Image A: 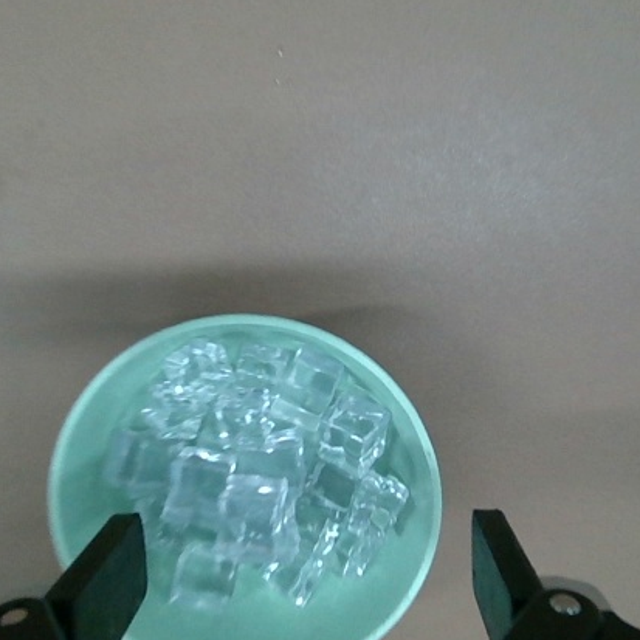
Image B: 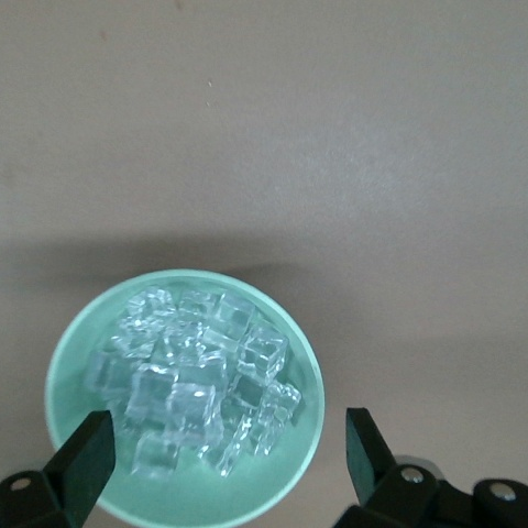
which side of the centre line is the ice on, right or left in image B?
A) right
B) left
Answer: B
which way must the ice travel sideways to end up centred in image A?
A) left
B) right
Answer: B
